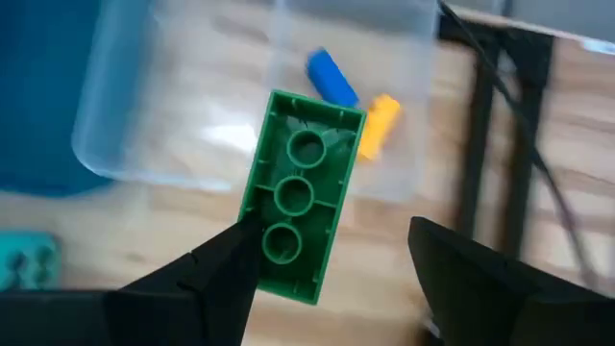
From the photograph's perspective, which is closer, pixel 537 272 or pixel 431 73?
pixel 537 272

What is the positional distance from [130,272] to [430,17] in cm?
39.7

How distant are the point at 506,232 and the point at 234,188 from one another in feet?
0.952

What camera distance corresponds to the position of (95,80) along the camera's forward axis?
25.8cm

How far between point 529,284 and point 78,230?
380mm

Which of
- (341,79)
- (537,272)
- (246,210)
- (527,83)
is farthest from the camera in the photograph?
(527,83)

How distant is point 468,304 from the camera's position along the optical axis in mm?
75

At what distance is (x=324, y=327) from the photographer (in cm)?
32.7

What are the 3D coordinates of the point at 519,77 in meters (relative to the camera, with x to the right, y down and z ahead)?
(0.232, -0.107, 0.346)

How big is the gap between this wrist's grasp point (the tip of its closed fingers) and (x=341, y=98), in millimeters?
219

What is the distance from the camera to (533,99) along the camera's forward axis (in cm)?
34.3

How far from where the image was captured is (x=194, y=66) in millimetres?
339

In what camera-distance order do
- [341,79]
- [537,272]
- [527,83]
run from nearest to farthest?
1. [537,272]
2. [341,79]
3. [527,83]

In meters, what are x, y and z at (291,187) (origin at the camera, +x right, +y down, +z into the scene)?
(-0.006, 0.005, 0.106)

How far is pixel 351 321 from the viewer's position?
329mm

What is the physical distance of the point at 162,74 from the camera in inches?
13.24

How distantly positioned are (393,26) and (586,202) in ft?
0.962

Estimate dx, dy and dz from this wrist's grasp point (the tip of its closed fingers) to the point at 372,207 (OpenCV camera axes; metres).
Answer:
(0.057, 0.017, 0.232)

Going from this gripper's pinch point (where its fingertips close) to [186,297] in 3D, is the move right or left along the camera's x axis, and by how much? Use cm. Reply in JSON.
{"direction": "left", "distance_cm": 3.2}

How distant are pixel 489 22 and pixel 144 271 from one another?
1.527ft

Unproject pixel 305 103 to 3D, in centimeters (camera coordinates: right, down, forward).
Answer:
(-0.1, -2.4, 10.6)

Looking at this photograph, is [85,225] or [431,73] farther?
[431,73]

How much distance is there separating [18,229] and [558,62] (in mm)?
612

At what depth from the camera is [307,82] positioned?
0.346m

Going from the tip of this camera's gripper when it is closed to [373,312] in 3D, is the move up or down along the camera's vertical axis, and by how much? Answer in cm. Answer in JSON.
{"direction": "down", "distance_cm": 12.8}

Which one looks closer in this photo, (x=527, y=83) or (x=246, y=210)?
(x=246, y=210)

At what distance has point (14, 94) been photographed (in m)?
0.323
